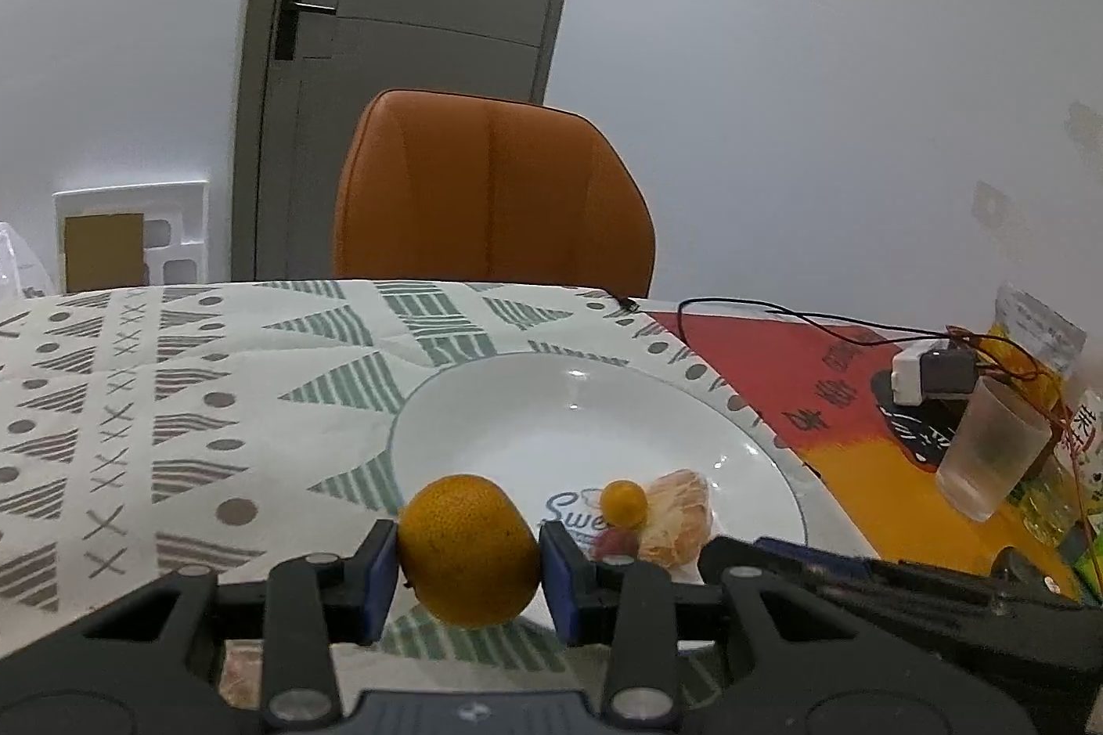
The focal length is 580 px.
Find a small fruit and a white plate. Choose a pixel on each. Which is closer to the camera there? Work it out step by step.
Small fruit: at (466, 545), depth ≈ 13.2 cm
White plate: at (549, 426), depth ≈ 32.7 cm
Depths: 13.2 < 32.7
Closer to the camera: small fruit
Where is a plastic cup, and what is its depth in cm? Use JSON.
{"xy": [971, 461], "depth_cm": 35.7}
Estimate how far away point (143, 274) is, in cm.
142.0
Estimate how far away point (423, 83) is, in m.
1.474
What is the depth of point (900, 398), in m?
0.495
